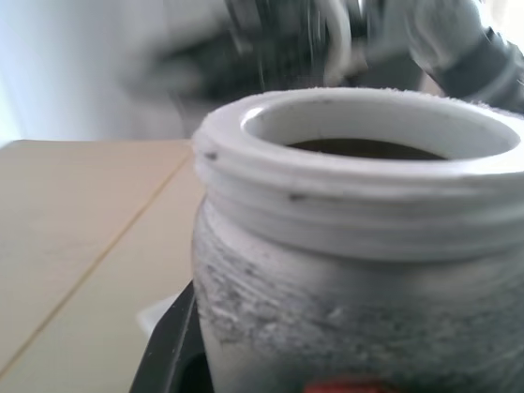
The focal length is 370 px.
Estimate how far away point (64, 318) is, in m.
0.325
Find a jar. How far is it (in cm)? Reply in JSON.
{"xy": [412, 291], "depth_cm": 5.6}
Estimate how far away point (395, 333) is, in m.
0.057
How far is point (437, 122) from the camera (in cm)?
6.4
